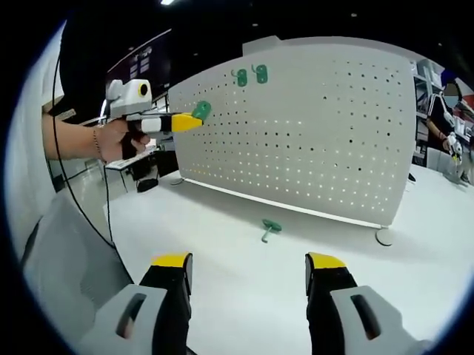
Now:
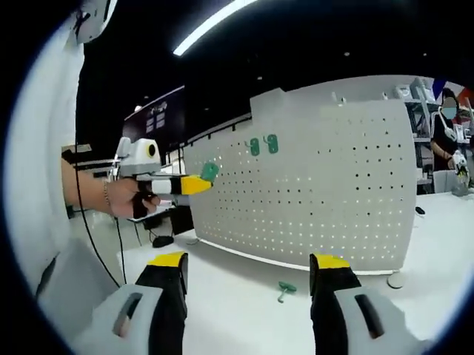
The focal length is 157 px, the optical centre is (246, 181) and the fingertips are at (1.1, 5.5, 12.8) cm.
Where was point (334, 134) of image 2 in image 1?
[330, 72]
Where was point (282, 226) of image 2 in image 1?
[268, 170]
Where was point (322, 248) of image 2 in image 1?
[309, 196]
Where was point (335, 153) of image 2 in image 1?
[330, 89]
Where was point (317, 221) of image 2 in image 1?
[305, 167]
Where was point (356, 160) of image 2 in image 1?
[352, 99]
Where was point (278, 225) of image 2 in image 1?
[264, 169]
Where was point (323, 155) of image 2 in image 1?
[316, 93]
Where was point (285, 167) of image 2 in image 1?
[274, 99]
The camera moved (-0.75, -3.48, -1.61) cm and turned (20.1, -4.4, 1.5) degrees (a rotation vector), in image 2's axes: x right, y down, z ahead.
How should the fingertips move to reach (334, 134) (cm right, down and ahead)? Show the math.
In image 1: (330, 72)
Lens distortion: too large to triangulate
Depth ≈ 26.9 cm
Right of the camera ≈ 17.7 cm
Down from the camera ≈ -9.4 cm
From the fingertips = (right, down, depth) − fingertips = (17.7, -9.4, 26.9) − (1.1, 5.5, 12.8) = (16.6, -14.9, 14.1) cm
Between the fingers? no
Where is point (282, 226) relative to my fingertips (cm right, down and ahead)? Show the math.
In image 1: (268, 170)
Lens distortion: too large to triangulate
Depth ≈ 36.6 cm
Right of the camera ≈ 8.9 cm
Down from the camera ≈ 11.0 cm
From the fingertips = (right, down, depth) − fingertips = (8.9, 11.0, 36.6) − (1.1, 5.5, 12.8) = (7.8, 5.5, 23.8) cm
Between the fingers? no
